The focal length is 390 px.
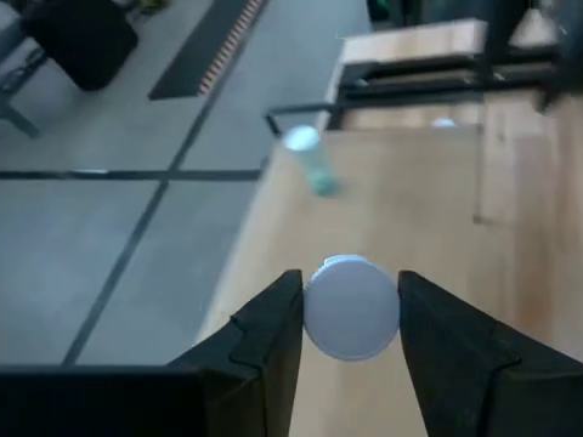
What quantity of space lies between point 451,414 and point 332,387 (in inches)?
7.90

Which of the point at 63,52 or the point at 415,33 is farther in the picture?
the point at 63,52

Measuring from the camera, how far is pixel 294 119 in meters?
2.034

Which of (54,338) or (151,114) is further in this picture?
(151,114)

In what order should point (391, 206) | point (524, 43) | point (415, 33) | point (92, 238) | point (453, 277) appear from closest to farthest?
point (453, 277) → point (391, 206) → point (524, 43) → point (415, 33) → point (92, 238)

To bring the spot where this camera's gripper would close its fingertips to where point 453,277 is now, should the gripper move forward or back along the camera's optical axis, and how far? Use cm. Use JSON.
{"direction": "forward", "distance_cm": 15.8}

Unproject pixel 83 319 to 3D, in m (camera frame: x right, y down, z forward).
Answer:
(-0.907, 0.444, 1.775)

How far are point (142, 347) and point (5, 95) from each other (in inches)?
98.04

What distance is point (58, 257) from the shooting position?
208.5 centimetres

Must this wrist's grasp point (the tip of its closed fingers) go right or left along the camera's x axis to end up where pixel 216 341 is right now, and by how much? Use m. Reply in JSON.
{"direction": "left", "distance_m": 0.031}

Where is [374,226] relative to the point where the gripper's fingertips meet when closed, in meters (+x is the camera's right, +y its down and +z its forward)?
(0.049, -0.014, 0.204)

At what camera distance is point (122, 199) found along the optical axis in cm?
217.3

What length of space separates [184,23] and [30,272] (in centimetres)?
222.0

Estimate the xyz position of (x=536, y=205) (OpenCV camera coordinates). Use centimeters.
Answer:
(27.7, -1.5, 42.4)

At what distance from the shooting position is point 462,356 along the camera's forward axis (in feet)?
0.220

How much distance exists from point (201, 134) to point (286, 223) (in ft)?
6.710

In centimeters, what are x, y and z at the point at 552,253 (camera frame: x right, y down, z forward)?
(27.2, 3.6, 38.8)

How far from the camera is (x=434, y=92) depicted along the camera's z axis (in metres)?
0.577

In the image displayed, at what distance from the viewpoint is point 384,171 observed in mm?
340

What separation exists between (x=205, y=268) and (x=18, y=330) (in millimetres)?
970

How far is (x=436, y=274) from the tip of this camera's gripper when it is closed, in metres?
0.185

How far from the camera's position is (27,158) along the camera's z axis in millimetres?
2843

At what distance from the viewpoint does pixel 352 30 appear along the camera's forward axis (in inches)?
91.91

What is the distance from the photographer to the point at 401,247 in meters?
0.294

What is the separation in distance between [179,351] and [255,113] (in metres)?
1.302

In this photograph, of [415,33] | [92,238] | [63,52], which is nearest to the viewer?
[415,33]
